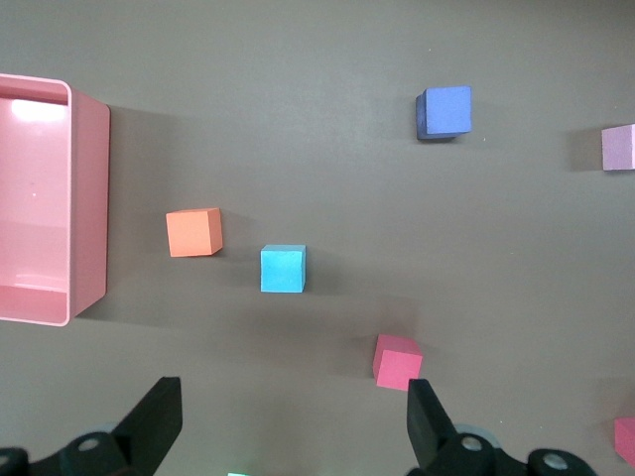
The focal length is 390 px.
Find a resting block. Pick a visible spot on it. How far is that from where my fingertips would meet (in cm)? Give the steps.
Where the fingertips would meet: at (296, 387), depth ≈ 16.4 cm
Resting block: at (444, 108), depth ≈ 50.4 cm
Ahead = object depth - fingertip depth = 50.4 - 16.4 = 34.0 cm
Right of the fingertips ≈ 17.3 cm
Down from the fingertips ≈ -23.8 cm
Straight-line distance = √(ahead² + right² + down²) = √(34.0² + 17.3² + (-23.8)²) = 45.0 cm
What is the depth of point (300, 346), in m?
0.627
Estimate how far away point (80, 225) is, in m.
0.527
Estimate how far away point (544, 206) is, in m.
0.580
